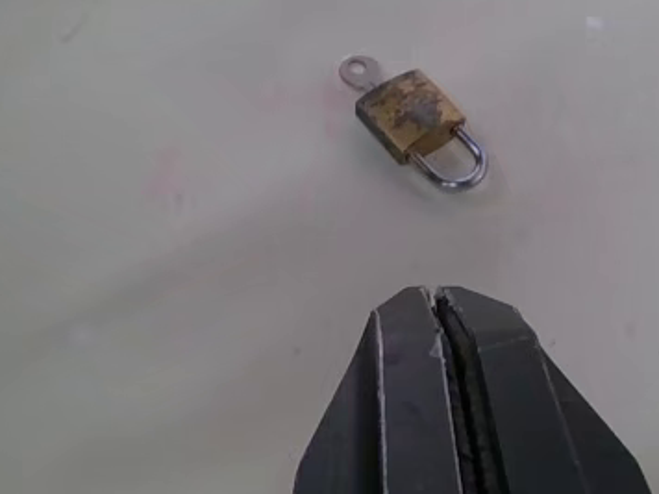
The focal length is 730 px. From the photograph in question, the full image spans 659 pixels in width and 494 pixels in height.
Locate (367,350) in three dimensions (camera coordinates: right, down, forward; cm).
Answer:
(0.4, 1.1, 7.7)

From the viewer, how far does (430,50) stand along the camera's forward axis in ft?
0.81

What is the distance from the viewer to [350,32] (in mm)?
252

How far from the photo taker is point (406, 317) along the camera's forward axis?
0.08m

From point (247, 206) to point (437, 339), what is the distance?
142 mm

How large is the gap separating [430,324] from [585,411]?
2.0 centimetres

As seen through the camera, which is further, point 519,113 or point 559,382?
point 519,113

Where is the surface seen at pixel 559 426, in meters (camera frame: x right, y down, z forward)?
(0.021, 0.016, 0.065)

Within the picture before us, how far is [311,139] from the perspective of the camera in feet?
0.74

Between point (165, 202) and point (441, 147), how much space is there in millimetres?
83

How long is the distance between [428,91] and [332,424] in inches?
6.43

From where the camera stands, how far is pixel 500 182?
0.722 feet

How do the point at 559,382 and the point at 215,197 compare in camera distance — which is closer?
the point at 559,382

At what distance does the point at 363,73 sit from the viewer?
9.53 inches

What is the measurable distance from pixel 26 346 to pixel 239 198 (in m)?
0.07

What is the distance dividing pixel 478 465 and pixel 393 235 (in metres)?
0.15

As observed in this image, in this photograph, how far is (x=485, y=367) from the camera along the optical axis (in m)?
0.07

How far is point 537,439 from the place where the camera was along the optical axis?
0.207 ft

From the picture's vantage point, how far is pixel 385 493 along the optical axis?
0.196 feet

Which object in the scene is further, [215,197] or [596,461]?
[215,197]

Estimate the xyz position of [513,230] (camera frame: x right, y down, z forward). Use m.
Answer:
(0.054, -0.005, 0.211)
